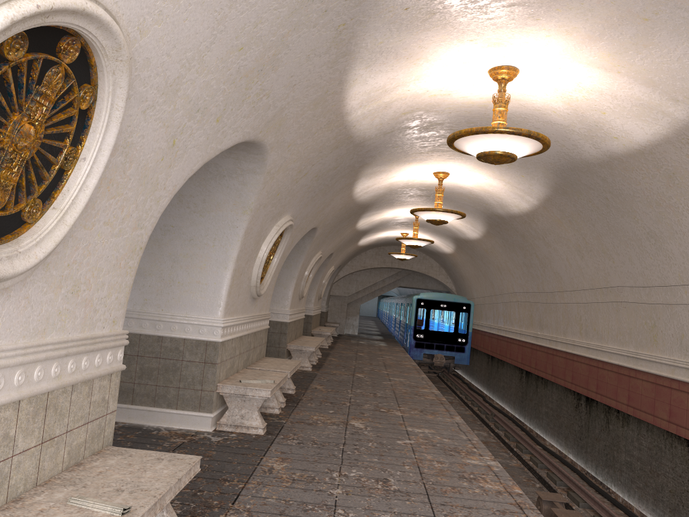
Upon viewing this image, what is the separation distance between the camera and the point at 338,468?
5572mm

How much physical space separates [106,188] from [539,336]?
39.1 feet

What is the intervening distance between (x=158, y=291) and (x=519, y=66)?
4.48 metres

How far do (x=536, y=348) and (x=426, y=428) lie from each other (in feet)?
22.3

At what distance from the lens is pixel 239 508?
4303mm

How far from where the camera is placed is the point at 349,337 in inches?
976

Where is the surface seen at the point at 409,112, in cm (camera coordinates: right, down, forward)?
(77, -174, 712)

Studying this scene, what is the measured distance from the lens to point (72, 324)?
317 centimetres

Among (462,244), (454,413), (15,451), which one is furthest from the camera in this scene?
(462,244)

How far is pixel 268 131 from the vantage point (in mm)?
5099

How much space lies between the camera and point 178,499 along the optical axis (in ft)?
14.3

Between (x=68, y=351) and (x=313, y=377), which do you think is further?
(x=313, y=377)

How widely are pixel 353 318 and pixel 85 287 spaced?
24.4 meters

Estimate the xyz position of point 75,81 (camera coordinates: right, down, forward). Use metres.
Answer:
(-1.10, -0.72, 2.44)

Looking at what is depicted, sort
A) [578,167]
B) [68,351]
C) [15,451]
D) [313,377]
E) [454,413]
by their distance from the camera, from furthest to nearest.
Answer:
[313,377] → [454,413] → [578,167] → [68,351] → [15,451]

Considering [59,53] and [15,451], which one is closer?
[59,53]

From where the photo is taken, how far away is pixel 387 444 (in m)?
6.69

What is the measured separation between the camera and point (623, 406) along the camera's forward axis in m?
9.02

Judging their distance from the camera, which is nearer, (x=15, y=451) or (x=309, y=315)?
(x=15, y=451)

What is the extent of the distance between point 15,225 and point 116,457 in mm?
1618

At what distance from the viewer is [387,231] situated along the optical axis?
19.8 meters

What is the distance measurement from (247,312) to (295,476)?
316 centimetres

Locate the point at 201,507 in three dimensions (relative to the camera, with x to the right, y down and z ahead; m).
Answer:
(-1.02, 1.77, 4.24)
